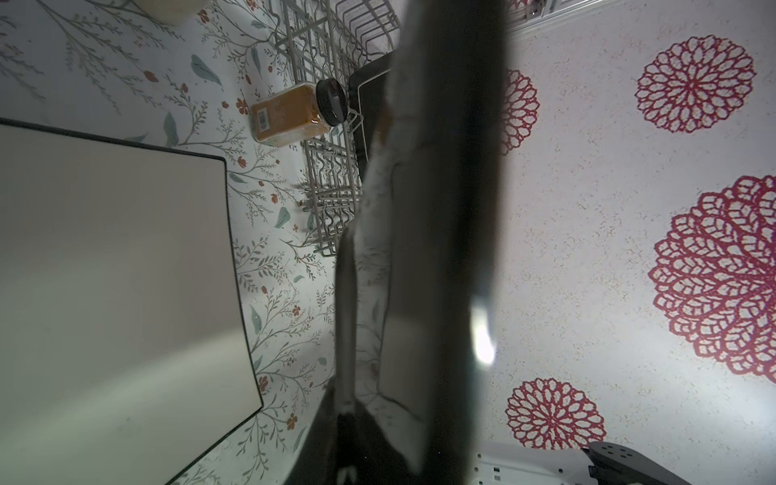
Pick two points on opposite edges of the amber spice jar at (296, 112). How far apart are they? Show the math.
Real size ≈ 11.3 cm
Endpoints: (251, 126), (345, 99)
Size in the image = √((345 - 251)² + (126 - 99)²) = 98 px
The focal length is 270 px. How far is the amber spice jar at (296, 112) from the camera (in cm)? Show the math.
Distance from the camera = focal length × real size / size in the image = 270 × 11.3 / 98 = 31.1 cm
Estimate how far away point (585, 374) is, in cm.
66.5
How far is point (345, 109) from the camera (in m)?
0.304
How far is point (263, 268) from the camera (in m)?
0.314
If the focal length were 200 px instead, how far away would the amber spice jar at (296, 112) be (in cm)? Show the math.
Distance from the camera = focal length × real size / size in the image = 200 × 11.3 / 98 = 23.1 cm
